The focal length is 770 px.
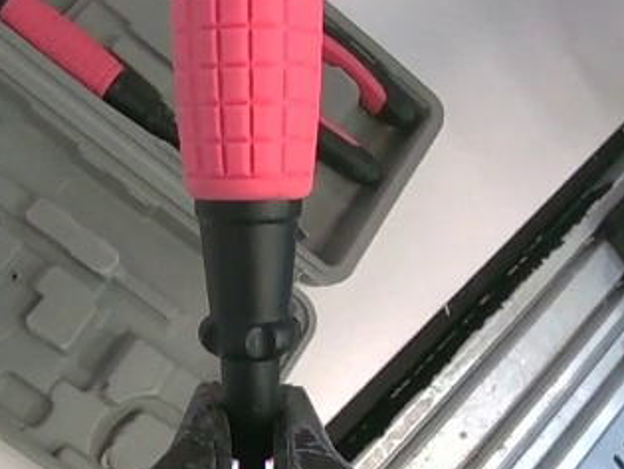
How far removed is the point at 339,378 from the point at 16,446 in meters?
0.15

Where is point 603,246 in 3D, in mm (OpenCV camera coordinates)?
(164, 7, 445)

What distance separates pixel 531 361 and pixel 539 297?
0.124ft

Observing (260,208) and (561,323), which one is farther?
(561,323)

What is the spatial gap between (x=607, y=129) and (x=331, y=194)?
19.8 centimetres

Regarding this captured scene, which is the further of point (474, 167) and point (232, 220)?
point (474, 167)

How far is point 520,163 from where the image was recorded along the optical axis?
439 mm

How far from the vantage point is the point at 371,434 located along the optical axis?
0.36 metres

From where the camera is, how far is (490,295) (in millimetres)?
410

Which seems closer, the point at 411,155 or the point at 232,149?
the point at 232,149

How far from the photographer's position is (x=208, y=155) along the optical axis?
0.360 feet

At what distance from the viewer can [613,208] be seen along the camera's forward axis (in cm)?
45.6

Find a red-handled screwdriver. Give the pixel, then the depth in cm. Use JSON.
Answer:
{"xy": [250, 10], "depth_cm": 10.6}

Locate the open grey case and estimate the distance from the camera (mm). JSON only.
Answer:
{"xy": [4, 278], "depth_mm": 298}

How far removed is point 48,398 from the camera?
29.5 cm

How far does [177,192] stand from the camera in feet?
1.07

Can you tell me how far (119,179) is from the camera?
1.052ft

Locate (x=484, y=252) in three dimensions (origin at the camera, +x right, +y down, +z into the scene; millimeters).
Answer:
(90, 10, 414)

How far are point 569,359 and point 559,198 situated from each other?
9.3 centimetres
